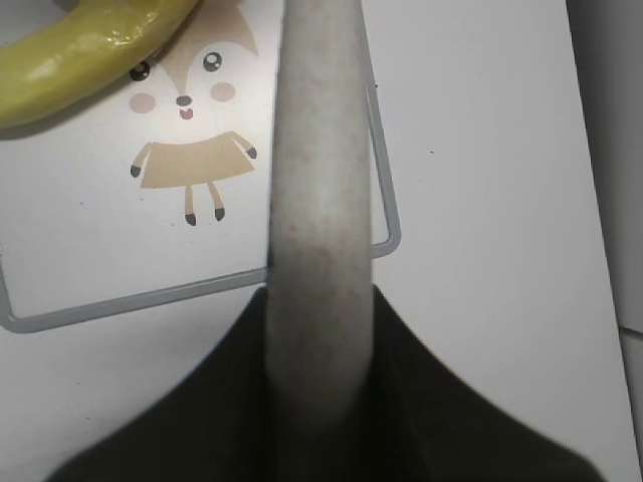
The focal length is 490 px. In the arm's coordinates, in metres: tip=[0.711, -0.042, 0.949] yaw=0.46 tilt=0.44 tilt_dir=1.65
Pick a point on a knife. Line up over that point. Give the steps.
Knife: pixel (317, 192)
Where the gripper would land: (318, 326)
Error right in the image ≈ -0.008 m
Error up in the image ≈ 0.032 m
Image right, in the arm's axes = (cos(yaw), sin(yaw)) = (cos(0.46), sin(0.46)) = (0.896, 0.444)
Image up, in the arm's axes = (-sin(yaw), cos(yaw)) = (-0.444, 0.896)
Move = error right × image right + error up × image up = -0.008 × (0.896, 0.444) + 0.032 × (-0.444, 0.896) = (-0.021, 0.025) m
Target = tip + move = (0.711, -0.042) + (-0.021, 0.025) = (0.690, -0.017) m
Length of the move = √((-0.021)² + 0.025²) = 0.033 m
Lined up to begin with (within 0.02 m)? 0.033 ≥ 0.02, so no
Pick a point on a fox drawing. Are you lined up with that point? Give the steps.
Fox drawing: pixel (192, 151)
Where the gripper would land: (318, 326)
Error right in the image ≈ -0.039 m
Error up in the image ≈ 0.063 m
Image right, in the arm's axes = (cos(yaw), sin(yaw)) = (cos(0.46), sin(0.46)) = (0.896, 0.444)
Image up, in the arm's axes = (-sin(yaw), cos(yaw)) = (-0.444, 0.896)
Move = error right × image right + error up × image up = -0.039 × (0.896, 0.444) + 0.063 × (-0.444, 0.896) = (-0.063, 0.039) m
Target = tip + move = (0.711, -0.042) + (-0.063, 0.039) = (0.648, -0.003) m
Length of the move = √((-0.063)² + 0.039²) = 0.074 m
Lined up (within 0.02 m)? 0.074 ≥ 0.02, so no
